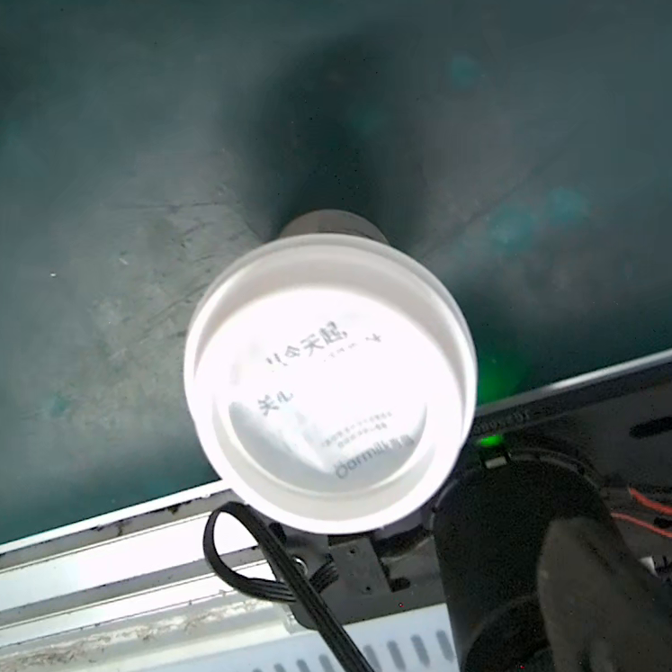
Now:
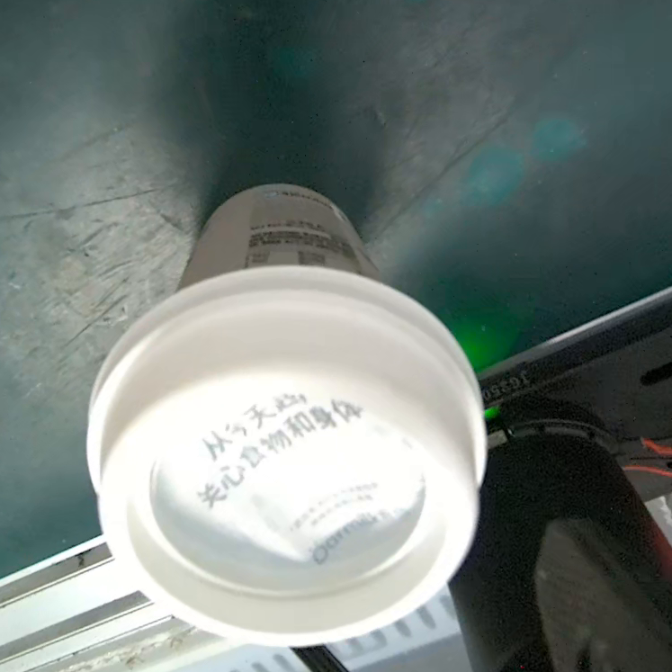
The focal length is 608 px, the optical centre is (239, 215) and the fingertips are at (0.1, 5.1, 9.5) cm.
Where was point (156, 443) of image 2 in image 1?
[238, 343]
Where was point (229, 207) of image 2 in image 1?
[299, 221]
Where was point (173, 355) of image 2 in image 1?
[261, 277]
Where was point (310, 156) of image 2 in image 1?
[367, 193]
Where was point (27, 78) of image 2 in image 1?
[167, 103]
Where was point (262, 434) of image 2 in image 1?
[310, 360]
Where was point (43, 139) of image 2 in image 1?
[169, 150]
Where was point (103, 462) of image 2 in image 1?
[198, 356]
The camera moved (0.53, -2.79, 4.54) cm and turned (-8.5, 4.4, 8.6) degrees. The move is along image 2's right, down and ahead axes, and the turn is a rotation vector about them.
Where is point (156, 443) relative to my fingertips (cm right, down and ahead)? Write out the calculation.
Same point in image 1: (238, 343)
Lens distortion: small
Without the rotation = (238, 343) rotated by (8.5, -4.4, -8.6) degrees = (204, 254)
Disparity in y = 254 − 443 = -189 px
Pixels from centre = 254 − 215 = 39 px
Depth = (focal length × move down − pixels from centre × move ahead) ÷ disparity = (608 × (-2.79) − 39 × 4.54) ÷ (-189) = (-1696.32 − 177.06) ÷ (-189) = -1873.38 ÷ (-189) = 9.9 cm
Right of the camera ≈ -1.4 cm
Down from the camera ≈ 3.5 cm
Offset = (right, down, depth) − fingertips = (-1.4, 3.5, 9.9) − (0.1, 5.1, 9.5) = (-1.5, -1.6, 0.4) cm
Would closing now pinch that exact spot? maybe
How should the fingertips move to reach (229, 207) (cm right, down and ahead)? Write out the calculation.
Same point in image 1: (299, 221)
Lens distortion: small
Without the rotation = (299, 221) rotated by (8.5, -4.4, -8.6) degrees = (246, 125)
Disparity in y = 125 − 207 = -82 px
Pixels from centre = 125 − 215 = -90 px
Depth = (focal length × move down − pixels from centre × move ahead) ÷ disparity = (608 × (-2.79) − (-90) × 4.54) ÷ (-82) = (-1696.32 − (-408.6)) ÷ (-82) = -1287.72 ÷ (-82) = 15.7 cm
Right of the camera = (x − centre x) × depth ÷ focal length = (229 − 239) × 15.7 ÷ 608 = -0.3 cm
Down from the camera = (y − centre y) × depth ÷ focal length = (207 − 215) × 15.7 ÷ 608 = -0.2 cm
Offset = (right, down, depth) − fingertips = (-0.3, -0.2, 15.7) − (0.1, 5.1, 9.5) = (-0.4, -5.3, 6.2) cm
Would closing now pinch that exact spot? no
